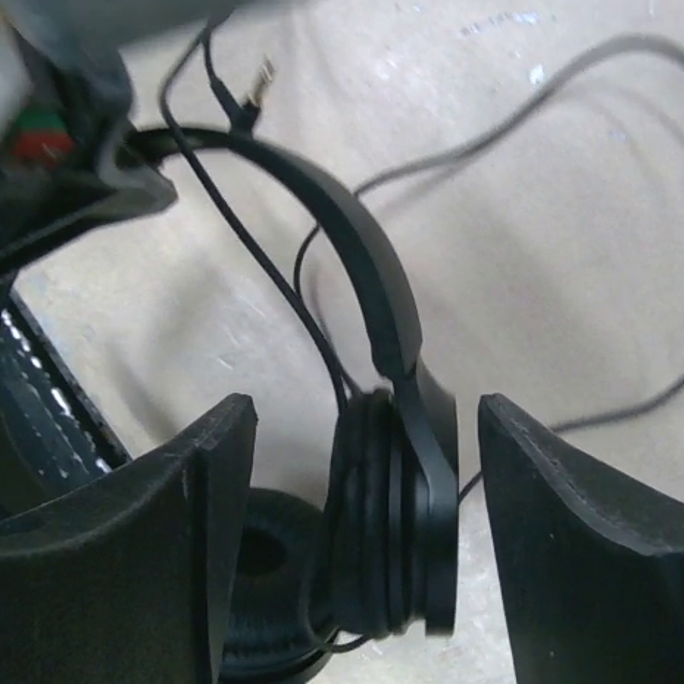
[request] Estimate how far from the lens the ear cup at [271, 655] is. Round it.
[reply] About 8 inches
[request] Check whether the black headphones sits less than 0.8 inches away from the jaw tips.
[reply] No
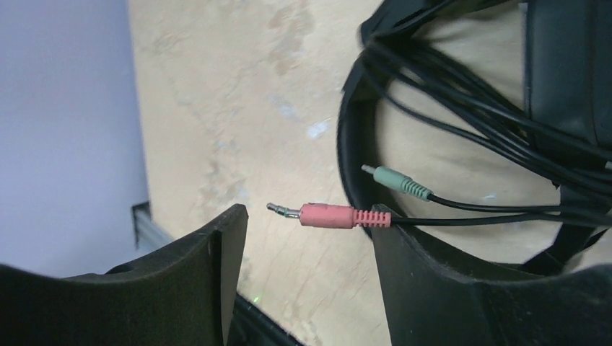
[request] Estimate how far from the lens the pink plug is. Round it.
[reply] About 5 inches
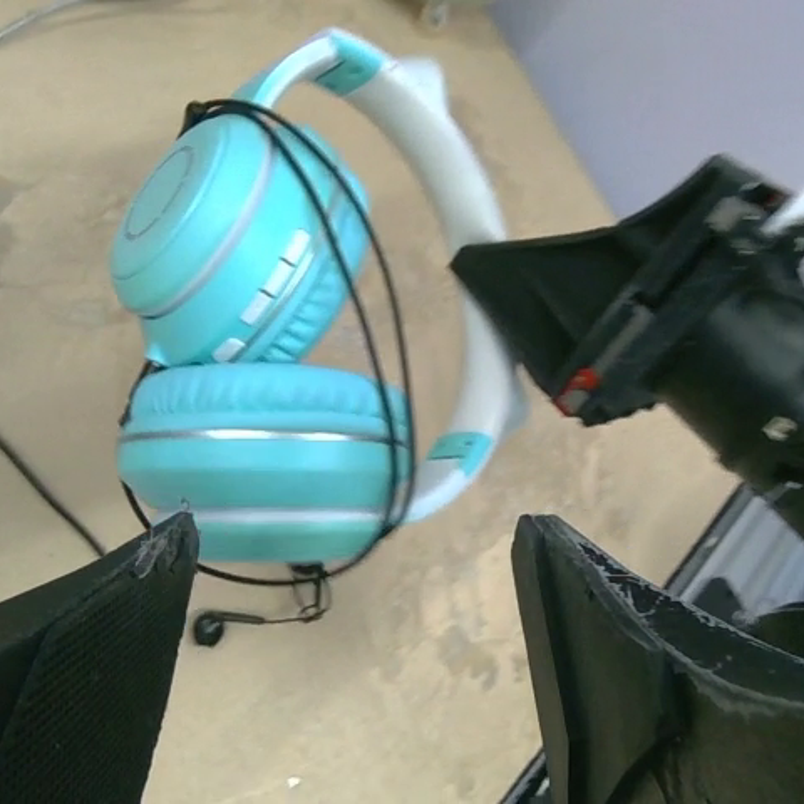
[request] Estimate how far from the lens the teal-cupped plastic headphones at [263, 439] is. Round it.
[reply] About 7 inches
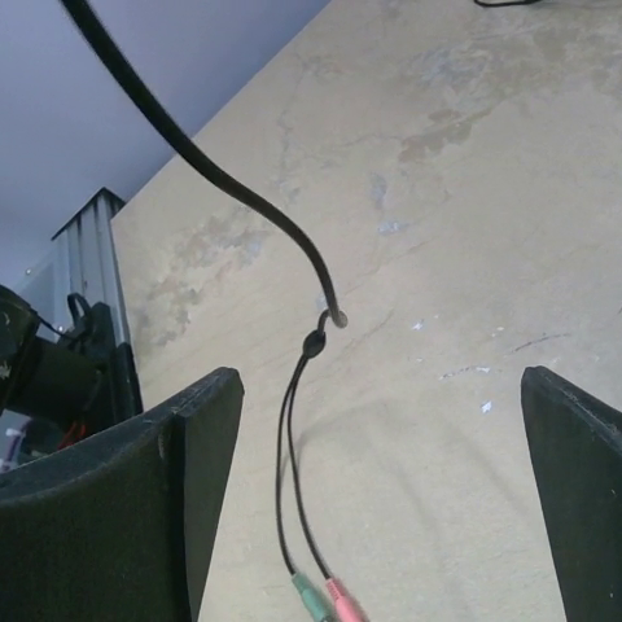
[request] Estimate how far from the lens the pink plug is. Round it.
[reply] About 12 inches
